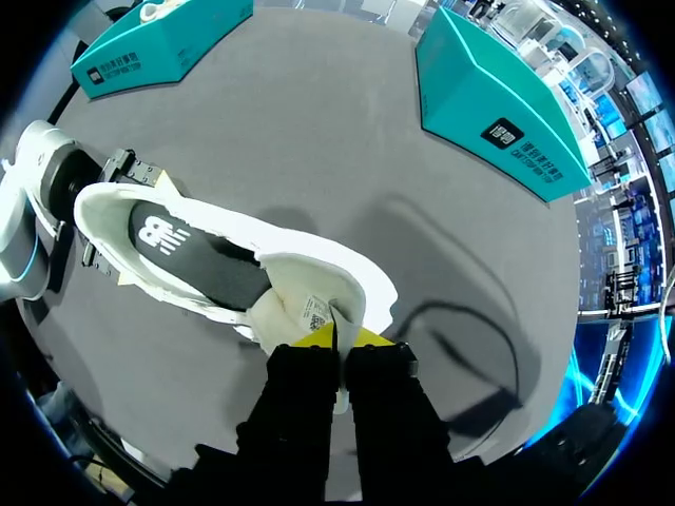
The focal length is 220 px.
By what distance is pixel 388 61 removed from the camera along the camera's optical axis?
0.314m

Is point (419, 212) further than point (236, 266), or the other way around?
point (419, 212)

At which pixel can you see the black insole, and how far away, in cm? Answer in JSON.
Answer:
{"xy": [170, 237], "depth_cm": 16.2}

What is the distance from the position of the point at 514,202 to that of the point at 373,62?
1.172 feet

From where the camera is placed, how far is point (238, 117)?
0.236 metres

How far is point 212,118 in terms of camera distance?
0.229m

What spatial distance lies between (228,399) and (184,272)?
0.146 meters

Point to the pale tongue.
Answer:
[301, 310]

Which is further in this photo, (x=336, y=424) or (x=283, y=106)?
(x=283, y=106)

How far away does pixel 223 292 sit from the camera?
0.583 feet

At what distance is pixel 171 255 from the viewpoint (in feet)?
0.534

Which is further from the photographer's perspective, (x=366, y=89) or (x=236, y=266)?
(x=366, y=89)

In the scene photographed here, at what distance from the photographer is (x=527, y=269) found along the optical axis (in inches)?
11.53

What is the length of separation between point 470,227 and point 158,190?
0.376 m

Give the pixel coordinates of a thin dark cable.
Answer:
[502,333]

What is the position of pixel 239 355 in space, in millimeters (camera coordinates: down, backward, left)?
(116, -191, 105)

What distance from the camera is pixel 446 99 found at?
222mm

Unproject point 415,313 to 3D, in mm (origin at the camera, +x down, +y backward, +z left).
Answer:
(81, -237, -83)

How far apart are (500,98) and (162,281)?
0.426 metres

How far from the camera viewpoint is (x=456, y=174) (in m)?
0.286
